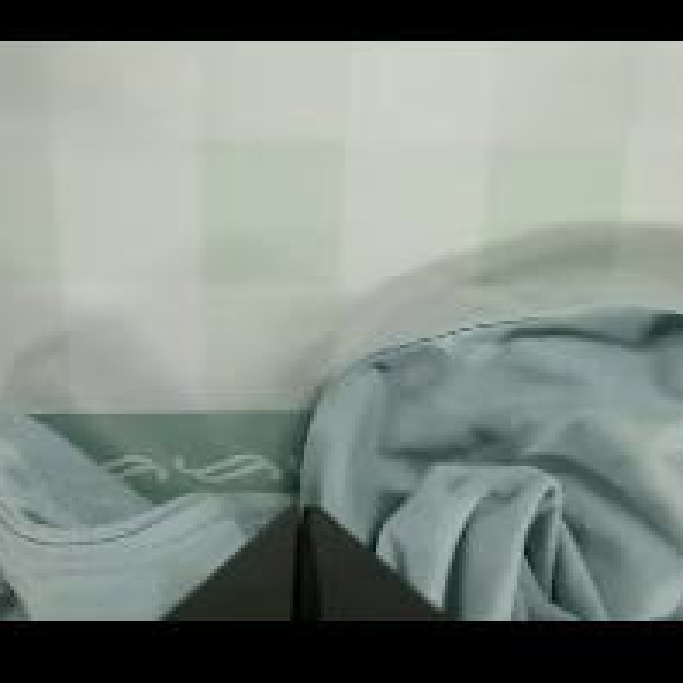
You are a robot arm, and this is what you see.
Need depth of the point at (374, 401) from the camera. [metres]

about 0.236 meters

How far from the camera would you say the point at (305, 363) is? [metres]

about 0.249 meters

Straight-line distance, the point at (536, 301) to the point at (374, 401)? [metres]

about 0.059 meters

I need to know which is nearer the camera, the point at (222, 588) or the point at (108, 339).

the point at (222, 588)

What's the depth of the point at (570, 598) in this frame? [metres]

about 0.232 meters

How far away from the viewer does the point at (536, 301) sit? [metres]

about 0.245 meters

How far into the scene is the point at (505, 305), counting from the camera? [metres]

about 0.244 meters

